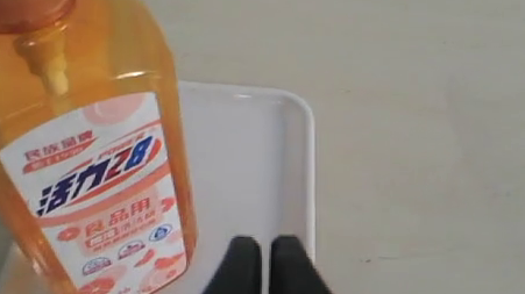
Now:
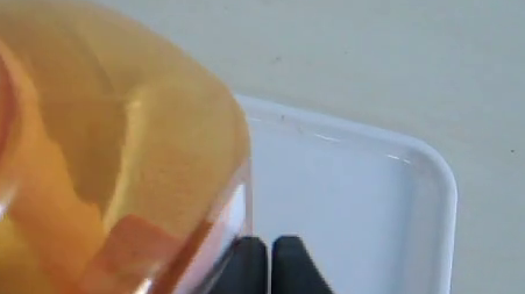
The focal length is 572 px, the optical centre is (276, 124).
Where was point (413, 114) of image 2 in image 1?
[282, 76]
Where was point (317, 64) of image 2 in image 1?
[210, 53]
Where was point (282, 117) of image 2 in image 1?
[190, 89]
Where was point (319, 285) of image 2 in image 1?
on the gripper
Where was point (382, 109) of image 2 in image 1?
[260, 76]
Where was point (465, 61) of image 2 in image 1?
[313, 39]
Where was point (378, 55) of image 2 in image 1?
[253, 42]
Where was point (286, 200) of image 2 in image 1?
[201, 140]
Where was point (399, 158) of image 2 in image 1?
[275, 103]
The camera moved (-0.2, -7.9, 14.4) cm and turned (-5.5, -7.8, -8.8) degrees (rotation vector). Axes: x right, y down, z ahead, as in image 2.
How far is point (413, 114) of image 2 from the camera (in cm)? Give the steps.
In image 1: (282, 76)
Lens distortion: small
Without the rotation = (282, 76) rotated by (5.5, 7.8, 8.8) degrees = (373, 27)
Shift in y = 27 - 114 = -87 px
Pixels from centre = 27 - 124 = -97 px
Depth = (focal length × move down - pixels from centre × move ahead) / shift = (572 × (-7.9) - (-97) × 14.4) / (-87) = (-4518.8 - (-1396.8)) / (-87) = -3122 / (-87) = 35.9 cm
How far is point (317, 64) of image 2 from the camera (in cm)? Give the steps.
In image 1: (210, 53)
Lens distortion: small
Without the rotation = (210, 53) rotated by (5.5, 7.8, 8.8) degrees = (303, -6)
Shift in y = -6 - 64 = -70 px
Pixels from centre = -6 - 124 = -130 px
Depth = (focal length × move down - pixels from centre × move ahead) / shift = (572 × (-7.9) - (-130) × 14.4) / (-70) = (-4518.8 - (-1872)) / (-70) = -2646.8 / (-70) = 37.8 cm
